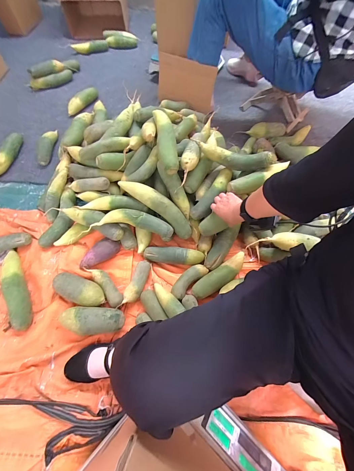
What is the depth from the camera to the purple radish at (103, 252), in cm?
72.4
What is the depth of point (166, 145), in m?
0.689
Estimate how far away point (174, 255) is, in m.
0.703
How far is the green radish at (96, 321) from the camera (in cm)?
61.9
